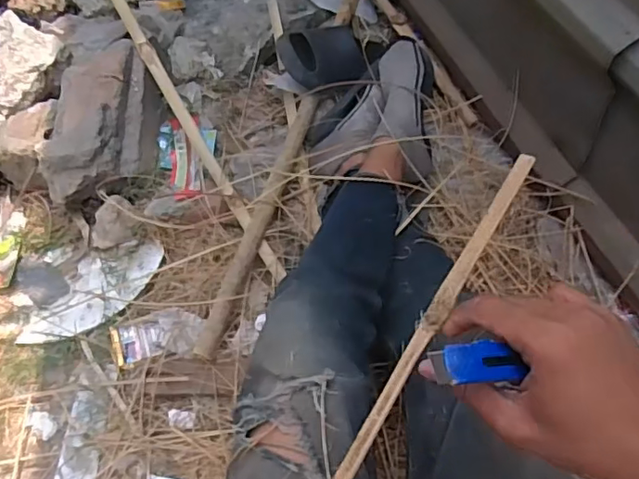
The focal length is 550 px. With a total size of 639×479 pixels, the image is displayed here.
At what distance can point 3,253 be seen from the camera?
96.9 centimetres

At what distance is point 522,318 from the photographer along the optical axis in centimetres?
32.3

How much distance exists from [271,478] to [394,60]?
0.719 meters

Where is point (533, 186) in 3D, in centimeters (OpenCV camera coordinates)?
(34.6, -8.6, 91.4)

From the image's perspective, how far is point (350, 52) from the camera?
102.6 centimetres

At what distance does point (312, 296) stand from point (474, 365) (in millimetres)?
270

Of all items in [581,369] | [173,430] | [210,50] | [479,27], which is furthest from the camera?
[210,50]

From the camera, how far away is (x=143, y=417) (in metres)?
0.804

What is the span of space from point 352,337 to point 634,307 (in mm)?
435

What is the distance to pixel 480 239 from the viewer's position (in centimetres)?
40.5

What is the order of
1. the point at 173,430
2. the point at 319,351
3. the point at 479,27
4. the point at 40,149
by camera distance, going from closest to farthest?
the point at 319,351 → the point at 173,430 → the point at 40,149 → the point at 479,27

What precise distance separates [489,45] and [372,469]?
752mm

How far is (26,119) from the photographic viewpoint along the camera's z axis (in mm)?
934

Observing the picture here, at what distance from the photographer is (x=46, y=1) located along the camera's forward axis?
117.5cm

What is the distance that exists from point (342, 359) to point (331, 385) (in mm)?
34

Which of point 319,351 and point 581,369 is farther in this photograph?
point 319,351

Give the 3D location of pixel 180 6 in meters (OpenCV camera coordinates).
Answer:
(-0.298, -0.499, 1.160)

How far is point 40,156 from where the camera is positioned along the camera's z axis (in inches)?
34.78

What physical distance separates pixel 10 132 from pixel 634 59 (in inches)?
36.49

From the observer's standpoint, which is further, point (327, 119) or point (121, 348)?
point (327, 119)

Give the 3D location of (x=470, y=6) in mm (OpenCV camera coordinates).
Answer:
(266, -414, 985)

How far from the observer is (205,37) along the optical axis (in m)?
1.136

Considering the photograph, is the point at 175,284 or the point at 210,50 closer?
the point at 175,284
